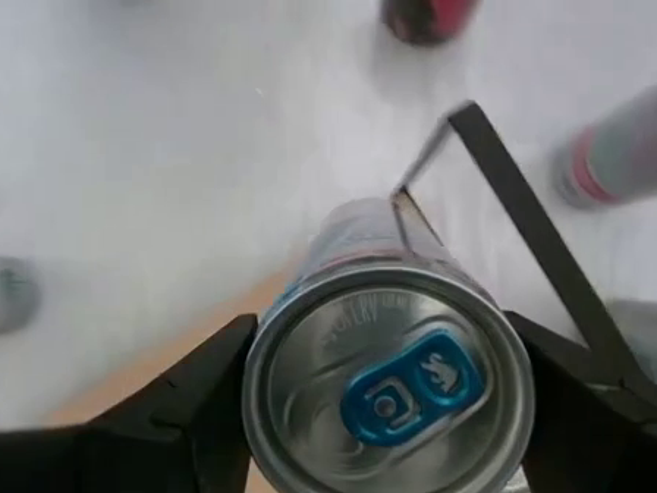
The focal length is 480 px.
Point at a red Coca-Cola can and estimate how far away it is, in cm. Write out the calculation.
Pixel: (424, 22)
Edges: (384, 22), (467, 22)
Size in the image = 467 - 384 = 83 px
Real size ≈ 5.3 cm
Distance = focal length × real size / size in the image = 480 × 5.3 / 83 = 30.7 cm
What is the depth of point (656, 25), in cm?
33.5
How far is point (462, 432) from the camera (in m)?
0.07
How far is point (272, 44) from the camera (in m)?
0.34
